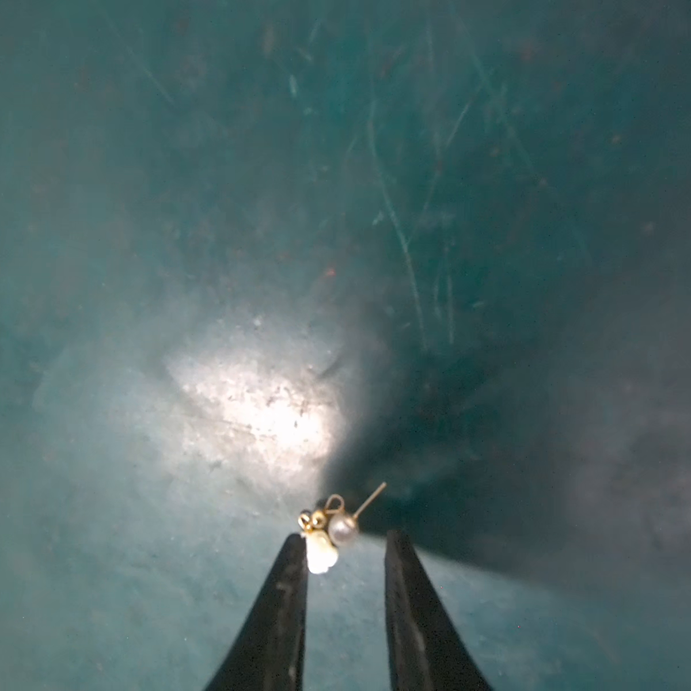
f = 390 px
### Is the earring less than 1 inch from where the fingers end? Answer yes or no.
Yes

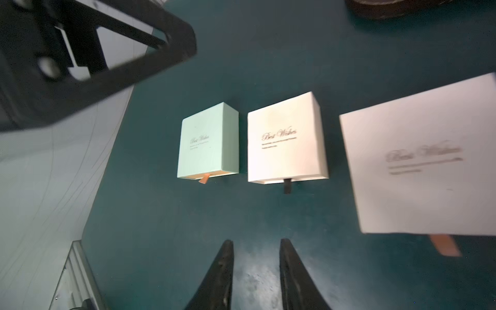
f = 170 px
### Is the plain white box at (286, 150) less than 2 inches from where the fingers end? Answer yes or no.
No

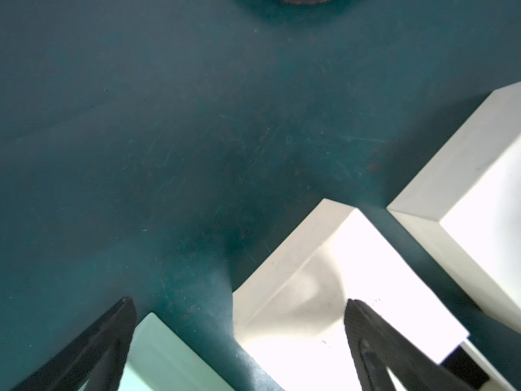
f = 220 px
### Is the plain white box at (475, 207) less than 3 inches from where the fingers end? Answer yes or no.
No

